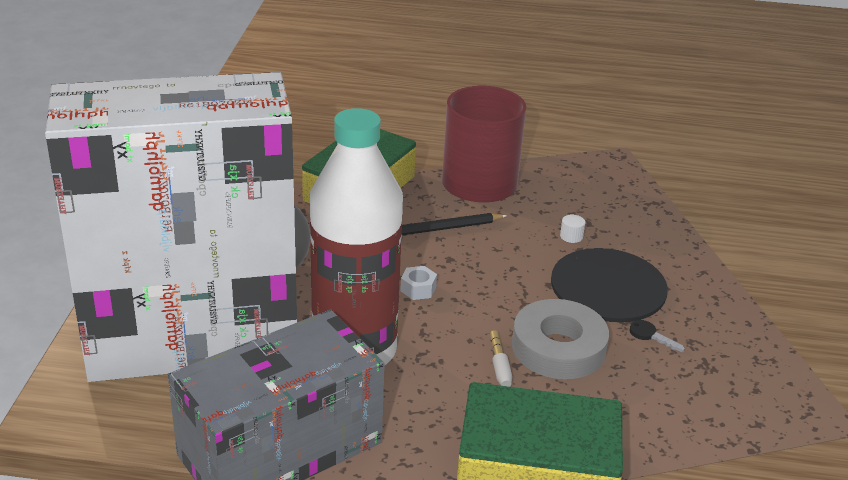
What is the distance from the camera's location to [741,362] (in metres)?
0.84

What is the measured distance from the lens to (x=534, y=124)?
113.5 cm

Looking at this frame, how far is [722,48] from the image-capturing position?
130.4 centimetres

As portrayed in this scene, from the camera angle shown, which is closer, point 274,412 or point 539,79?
point 274,412

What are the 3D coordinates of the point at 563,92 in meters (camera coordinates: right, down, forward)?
(0.149, -0.158, 1.195)

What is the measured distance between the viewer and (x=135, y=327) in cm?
77.5

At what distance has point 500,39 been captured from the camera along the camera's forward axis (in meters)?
1.30

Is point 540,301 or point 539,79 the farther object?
point 539,79

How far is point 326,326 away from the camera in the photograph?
29.25 inches

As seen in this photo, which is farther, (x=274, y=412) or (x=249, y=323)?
(x=249, y=323)

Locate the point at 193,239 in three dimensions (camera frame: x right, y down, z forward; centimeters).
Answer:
(-15.3, 0.0, 74.4)

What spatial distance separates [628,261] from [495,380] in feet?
0.63

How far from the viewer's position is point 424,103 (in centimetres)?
116.1

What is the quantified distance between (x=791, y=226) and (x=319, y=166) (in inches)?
16.72

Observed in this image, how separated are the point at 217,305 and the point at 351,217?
0.397ft

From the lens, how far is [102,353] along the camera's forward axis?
0.78 m

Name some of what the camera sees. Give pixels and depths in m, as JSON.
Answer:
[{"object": "coaster", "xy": [610, 283], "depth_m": 0.912}]

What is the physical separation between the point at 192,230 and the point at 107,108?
3.79 inches
